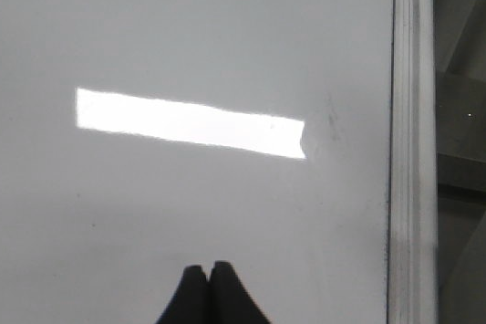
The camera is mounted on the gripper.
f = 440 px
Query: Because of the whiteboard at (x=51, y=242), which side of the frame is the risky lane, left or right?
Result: left
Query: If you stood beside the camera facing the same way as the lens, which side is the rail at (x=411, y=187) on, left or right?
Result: right
